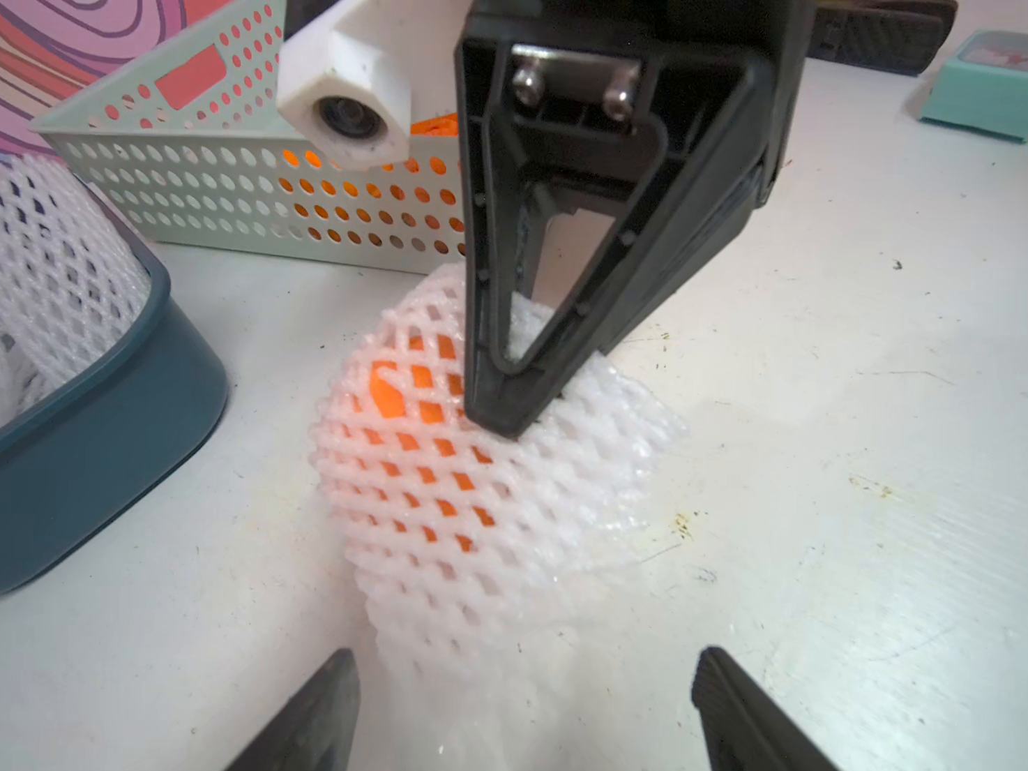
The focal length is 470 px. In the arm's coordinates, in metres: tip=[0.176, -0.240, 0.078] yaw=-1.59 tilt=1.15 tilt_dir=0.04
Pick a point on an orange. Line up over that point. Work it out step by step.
Orange: at (407, 395)
Spot straight below the gripper: (556, 725)
Gap right in the picture ≈ -0.028 m
Gap up in the picture ≈ 0.056 m
Picture right, in the arm's axes = (cos(yaw), sin(yaw)) = (cos(-1.59), sin(-1.59)) = (-0.019, -1.000)
Picture up, in the arm's axes = (-sin(yaw), cos(yaw)) = (1.000, -0.019)
Move = gap right × picture right + gap up × picture up = -0.028 × (-0.019, -1.000) + 0.056 × (1.000, -0.019) = (0.057, 0.027) m
Target = tip + move = (0.176, -0.240) + (0.057, 0.027) = (0.233, -0.213) m
Length of the move = √(0.057² + 0.027²) = 0.063 m
Already lined up (within 0.02 m)? 0.063 ≥ 0.02, so no
